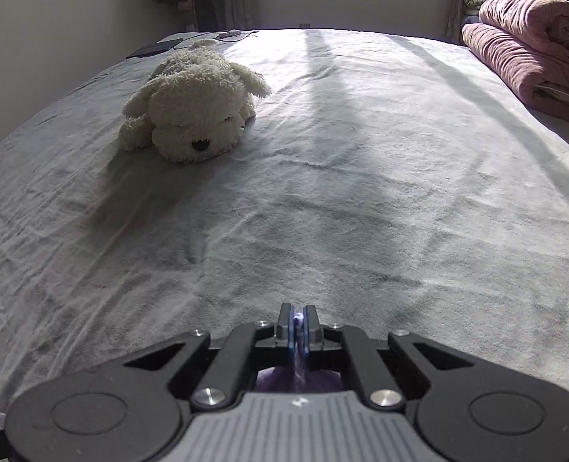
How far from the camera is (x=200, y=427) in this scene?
48 millimetres

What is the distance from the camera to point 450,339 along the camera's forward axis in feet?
0.567

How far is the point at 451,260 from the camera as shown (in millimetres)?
218

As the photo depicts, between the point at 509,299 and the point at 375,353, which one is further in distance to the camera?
the point at 509,299

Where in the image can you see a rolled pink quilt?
[545,63]

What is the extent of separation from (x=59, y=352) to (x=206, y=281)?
0.146 metres

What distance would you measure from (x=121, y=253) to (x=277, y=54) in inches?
28.01

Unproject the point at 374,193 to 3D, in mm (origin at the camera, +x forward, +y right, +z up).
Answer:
(281, 87, 37)

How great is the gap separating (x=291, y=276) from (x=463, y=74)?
0.720 m

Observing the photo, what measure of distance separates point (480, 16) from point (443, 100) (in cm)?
70.8

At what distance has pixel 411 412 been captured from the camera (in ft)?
0.168

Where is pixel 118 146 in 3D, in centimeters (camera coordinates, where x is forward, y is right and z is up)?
(41.0, -26.4, 13.4)

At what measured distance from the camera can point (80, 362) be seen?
0.177 metres

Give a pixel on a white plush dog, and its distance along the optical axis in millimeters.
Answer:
[195,107], 310 millimeters

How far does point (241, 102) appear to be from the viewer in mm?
342

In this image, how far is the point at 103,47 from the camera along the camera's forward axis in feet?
4.703

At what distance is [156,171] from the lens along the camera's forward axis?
13.61 inches

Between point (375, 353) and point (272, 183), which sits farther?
point (272, 183)

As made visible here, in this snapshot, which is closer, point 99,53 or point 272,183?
point 272,183
